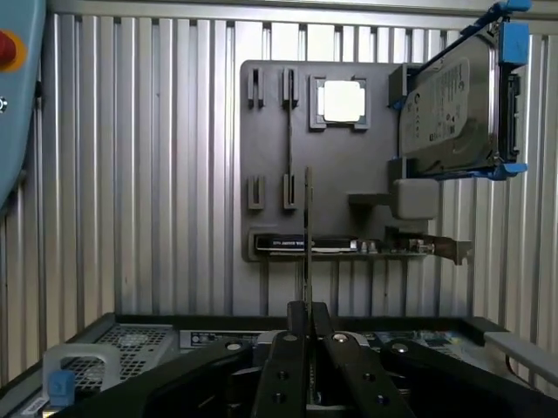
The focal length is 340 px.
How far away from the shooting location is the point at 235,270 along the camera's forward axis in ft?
1.23

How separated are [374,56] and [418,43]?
0.05 m

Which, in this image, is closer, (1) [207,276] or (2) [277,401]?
(2) [277,401]

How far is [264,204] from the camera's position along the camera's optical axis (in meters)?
0.37

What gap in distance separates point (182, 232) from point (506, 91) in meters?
0.31

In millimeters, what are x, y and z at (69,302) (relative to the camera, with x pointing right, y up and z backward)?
(-224, -96, -364)

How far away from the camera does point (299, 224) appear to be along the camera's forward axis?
369 mm

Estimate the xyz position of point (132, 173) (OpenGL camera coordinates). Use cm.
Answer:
(-15.7, 4.2, -36.8)

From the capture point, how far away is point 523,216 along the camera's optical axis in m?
0.39

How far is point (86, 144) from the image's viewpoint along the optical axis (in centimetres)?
36.4

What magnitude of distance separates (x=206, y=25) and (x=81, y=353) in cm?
33.5

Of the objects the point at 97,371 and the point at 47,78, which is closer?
the point at 97,371

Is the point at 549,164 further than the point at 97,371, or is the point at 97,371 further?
the point at 549,164

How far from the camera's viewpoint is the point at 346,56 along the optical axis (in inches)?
14.87

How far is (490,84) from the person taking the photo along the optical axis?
231 mm

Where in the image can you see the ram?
[307, 228]

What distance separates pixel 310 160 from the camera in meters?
0.37

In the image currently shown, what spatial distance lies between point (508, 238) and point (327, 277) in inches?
8.53
